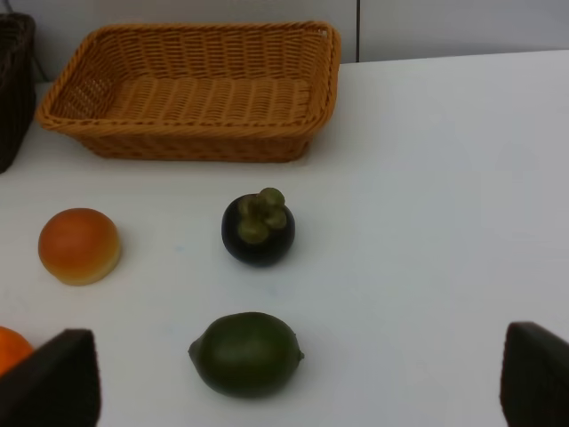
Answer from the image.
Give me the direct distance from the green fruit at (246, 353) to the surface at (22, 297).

Estimated: 22.7 cm.

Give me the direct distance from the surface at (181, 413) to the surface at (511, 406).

Estimated: 31.6 cm.

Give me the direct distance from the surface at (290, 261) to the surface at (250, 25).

Estimated: 31.0 cm.

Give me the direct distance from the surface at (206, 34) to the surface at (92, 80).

Estimated: 14.1 cm.

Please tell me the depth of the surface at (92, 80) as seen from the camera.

It's about 62.6 cm away.

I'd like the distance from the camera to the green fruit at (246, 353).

Around 36.1 cm.

